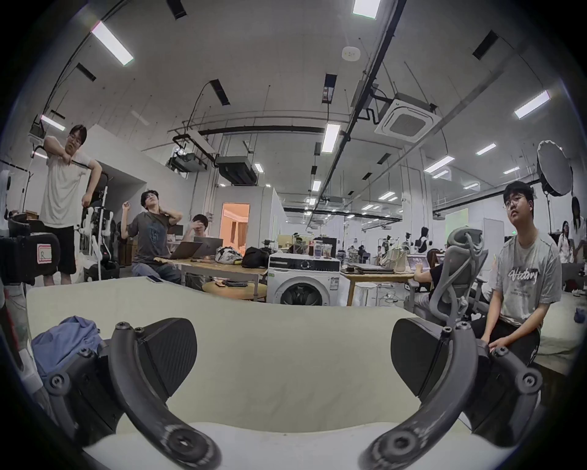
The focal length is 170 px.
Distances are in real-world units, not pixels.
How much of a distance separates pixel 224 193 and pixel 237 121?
2.780 metres

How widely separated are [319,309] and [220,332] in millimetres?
613

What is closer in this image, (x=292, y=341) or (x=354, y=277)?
(x=292, y=341)

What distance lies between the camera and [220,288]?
1705 mm

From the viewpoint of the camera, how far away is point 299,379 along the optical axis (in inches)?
14.66

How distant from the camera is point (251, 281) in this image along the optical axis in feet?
4.469

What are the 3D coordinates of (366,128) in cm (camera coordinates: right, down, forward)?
(260.1, -380.6, 509.2)

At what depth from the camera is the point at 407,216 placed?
5.728 meters

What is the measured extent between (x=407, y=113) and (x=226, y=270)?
3512 mm

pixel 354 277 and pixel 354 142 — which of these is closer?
pixel 354 277

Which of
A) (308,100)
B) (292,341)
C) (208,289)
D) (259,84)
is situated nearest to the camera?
(292,341)

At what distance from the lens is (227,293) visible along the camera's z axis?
1.565m

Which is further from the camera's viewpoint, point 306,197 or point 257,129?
point 306,197

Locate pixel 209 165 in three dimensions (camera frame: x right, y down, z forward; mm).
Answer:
(-3203, -2678, 5807)

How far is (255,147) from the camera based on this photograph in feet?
22.826

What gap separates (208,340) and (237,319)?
0.240 m

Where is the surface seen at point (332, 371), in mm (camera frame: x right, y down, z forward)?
(117, 406, 408)

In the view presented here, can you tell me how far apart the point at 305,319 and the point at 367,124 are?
6358mm

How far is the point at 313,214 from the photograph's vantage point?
8421mm

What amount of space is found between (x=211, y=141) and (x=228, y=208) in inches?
107.04

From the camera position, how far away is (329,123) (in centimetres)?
304.4

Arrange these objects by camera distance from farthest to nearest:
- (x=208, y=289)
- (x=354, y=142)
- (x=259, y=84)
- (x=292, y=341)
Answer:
(x=354, y=142) → (x=259, y=84) → (x=208, y=289) → (x=292, y=341)

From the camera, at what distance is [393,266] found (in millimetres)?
1406
